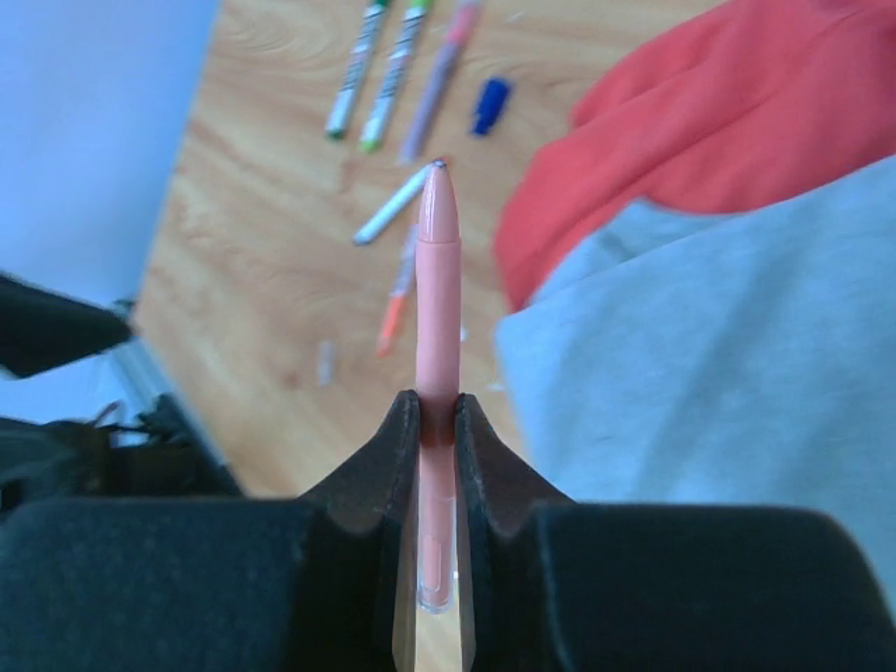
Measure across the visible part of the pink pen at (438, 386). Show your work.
Actual size ≈ 1.1 cm
Endpoints: (416, 386), (458, 386)
Size in the image = 458 − 416 = 42 px
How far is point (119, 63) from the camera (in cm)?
59.4
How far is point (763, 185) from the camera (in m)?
0.204
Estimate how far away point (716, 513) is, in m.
0.034
